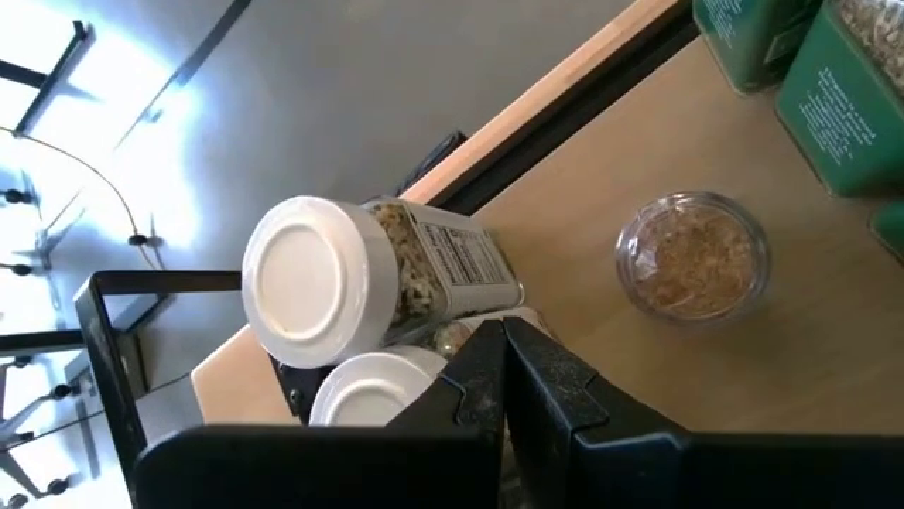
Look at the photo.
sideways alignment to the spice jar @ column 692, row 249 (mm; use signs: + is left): -52
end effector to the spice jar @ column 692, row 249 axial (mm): 17
